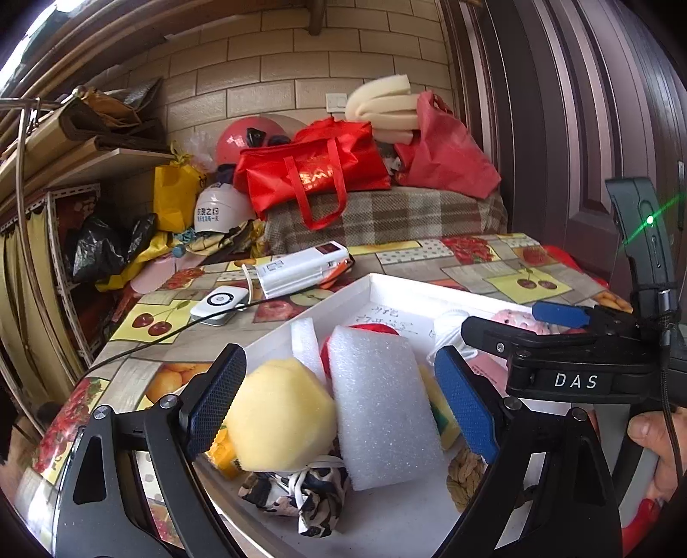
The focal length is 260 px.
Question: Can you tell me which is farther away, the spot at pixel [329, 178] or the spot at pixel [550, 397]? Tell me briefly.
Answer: That would be the spot at pixel [329, 178].

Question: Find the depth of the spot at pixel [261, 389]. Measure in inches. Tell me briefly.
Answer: I'd say 5.0 inches.

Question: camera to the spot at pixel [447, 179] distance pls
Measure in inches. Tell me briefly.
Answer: It's roughly 25.8 inches from the lens.

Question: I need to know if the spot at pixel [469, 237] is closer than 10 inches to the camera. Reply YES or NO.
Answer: NO

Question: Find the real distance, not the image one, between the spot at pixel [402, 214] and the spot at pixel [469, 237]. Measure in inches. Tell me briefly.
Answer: Looks like 7.9 inches.

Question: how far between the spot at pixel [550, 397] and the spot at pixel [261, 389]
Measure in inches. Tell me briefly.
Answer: I get 5.5 inches.

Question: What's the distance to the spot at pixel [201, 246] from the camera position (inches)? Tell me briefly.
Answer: The depth is 27.3 inches.

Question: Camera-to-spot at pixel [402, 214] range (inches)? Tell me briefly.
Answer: Approximately 27.1 inches.

